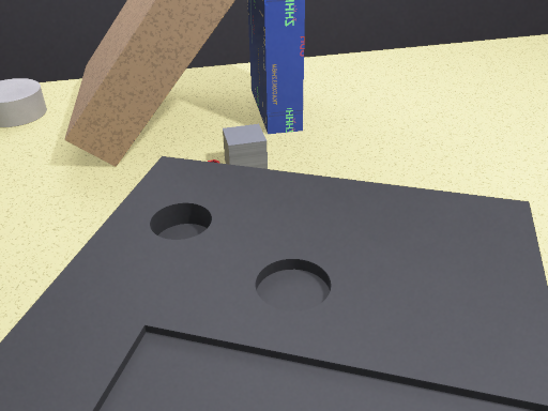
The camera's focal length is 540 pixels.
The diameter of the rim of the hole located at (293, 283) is 3.4 cm.
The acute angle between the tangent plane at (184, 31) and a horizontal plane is 90°.
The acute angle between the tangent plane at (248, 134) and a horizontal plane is 0°.
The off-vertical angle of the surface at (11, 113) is 0°.
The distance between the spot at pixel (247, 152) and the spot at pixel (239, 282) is 17.4 cm.
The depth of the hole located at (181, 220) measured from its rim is 1.4 cm.
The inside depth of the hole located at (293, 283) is 0.7 cm.
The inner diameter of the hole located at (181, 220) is 3.2 cm.
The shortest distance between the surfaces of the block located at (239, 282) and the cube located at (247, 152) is 6.0 cm.
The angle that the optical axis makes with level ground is 35°.
